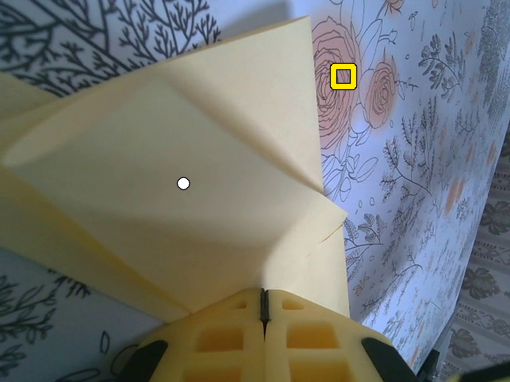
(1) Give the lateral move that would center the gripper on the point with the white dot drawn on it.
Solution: 0.7 inches to the left
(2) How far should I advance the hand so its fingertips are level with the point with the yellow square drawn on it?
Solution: ~1.5 inches
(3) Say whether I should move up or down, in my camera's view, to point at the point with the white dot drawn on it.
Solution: up
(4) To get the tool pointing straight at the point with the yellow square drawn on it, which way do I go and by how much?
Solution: 1.0 inches to the right, then 2.4 inches up
